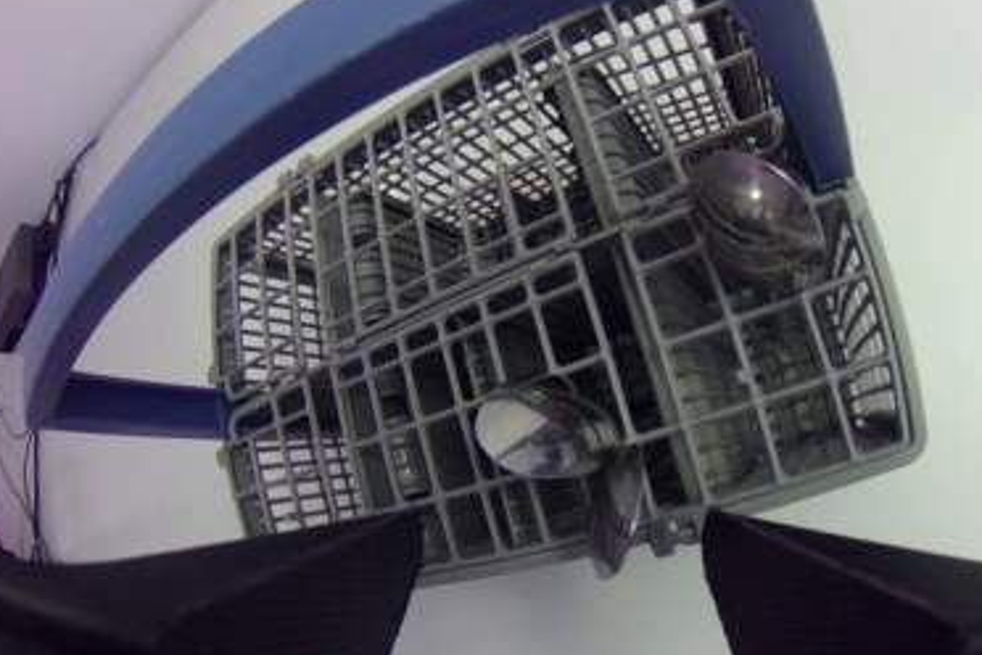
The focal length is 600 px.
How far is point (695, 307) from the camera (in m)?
0.141
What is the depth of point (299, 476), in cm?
18.4
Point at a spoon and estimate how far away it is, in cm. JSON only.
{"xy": [550, 437], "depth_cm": 12.5}
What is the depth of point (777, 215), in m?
0.113
